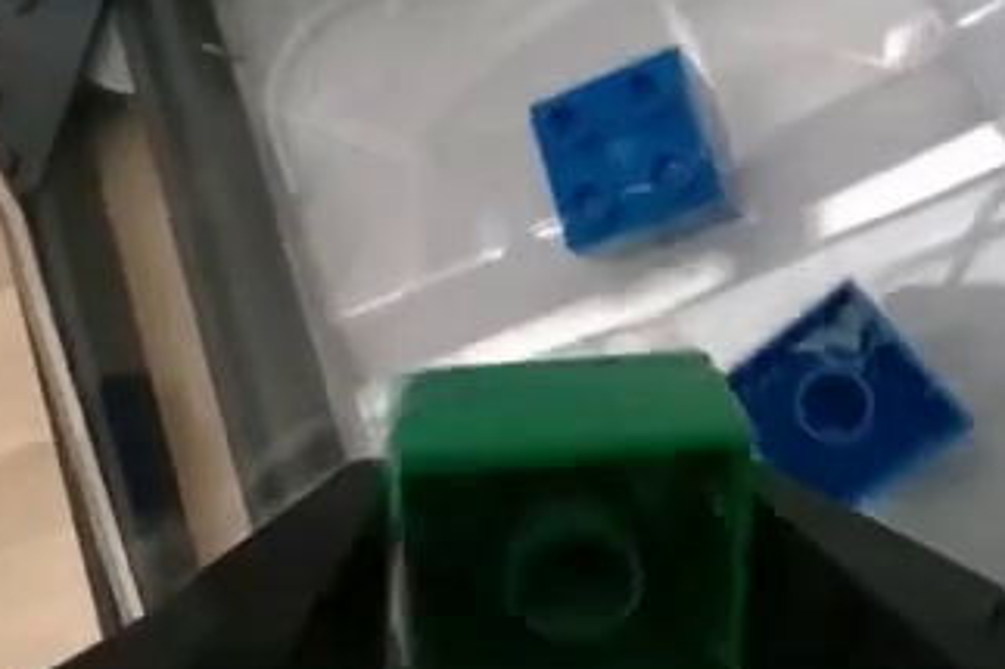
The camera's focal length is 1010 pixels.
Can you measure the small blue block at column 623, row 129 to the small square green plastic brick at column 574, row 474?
around 124 millimetres
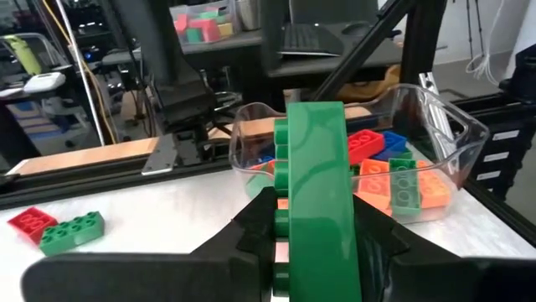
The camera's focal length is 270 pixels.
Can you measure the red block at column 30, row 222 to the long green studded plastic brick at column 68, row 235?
around 78 millimetres
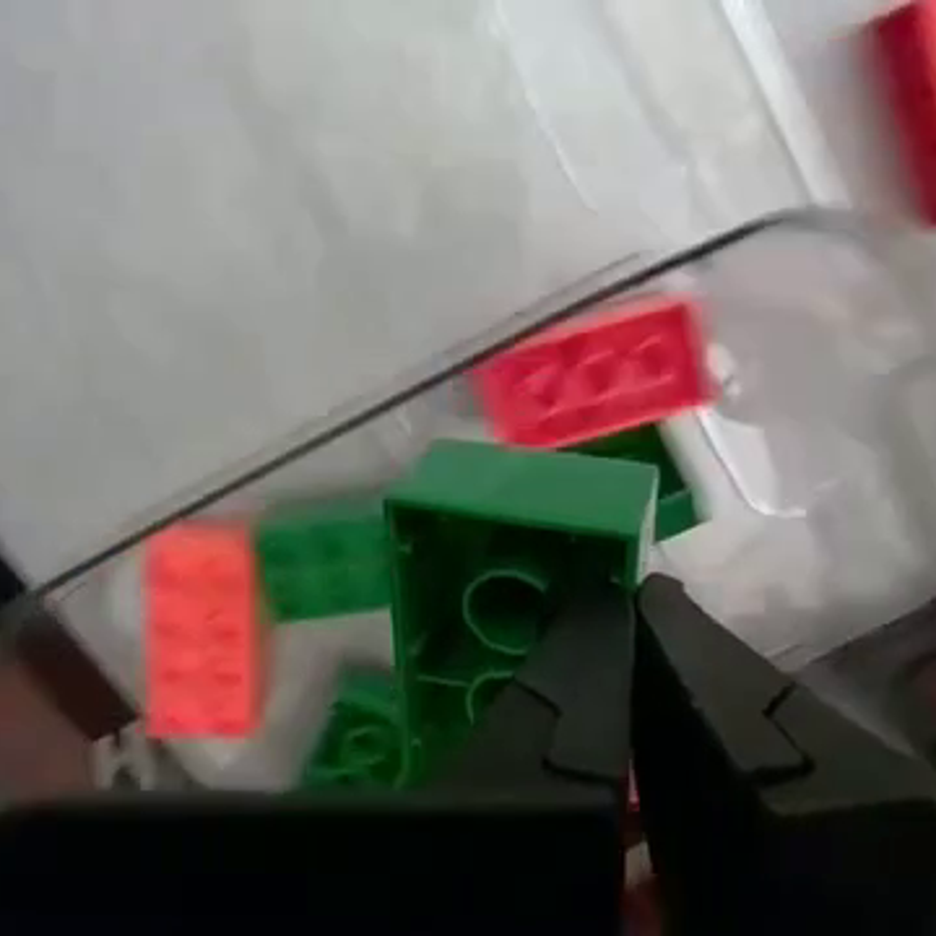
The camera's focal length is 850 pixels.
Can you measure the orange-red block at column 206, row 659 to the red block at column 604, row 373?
around 149 millimetres
